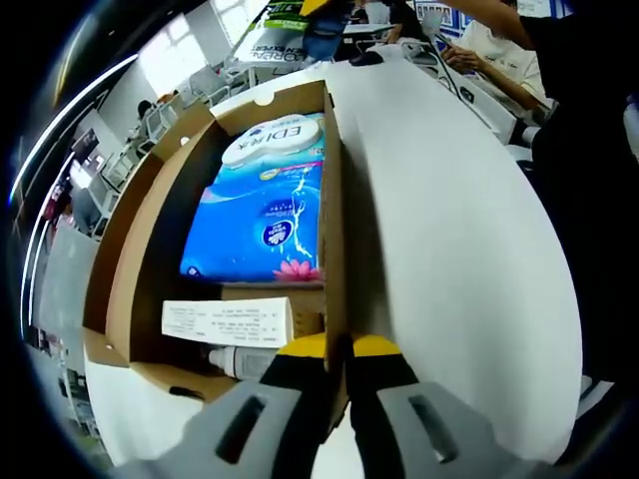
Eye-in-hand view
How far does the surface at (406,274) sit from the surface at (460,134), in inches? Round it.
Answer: Approximately 9 in.
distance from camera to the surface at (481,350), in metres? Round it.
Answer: 0.12 m.
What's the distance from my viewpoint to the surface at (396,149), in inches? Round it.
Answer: Depth: 9 in.
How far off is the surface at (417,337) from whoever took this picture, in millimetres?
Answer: About 143 mm from the camera.
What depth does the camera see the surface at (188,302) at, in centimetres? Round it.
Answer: I'd say 12 cm.
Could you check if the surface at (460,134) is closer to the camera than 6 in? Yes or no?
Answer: no
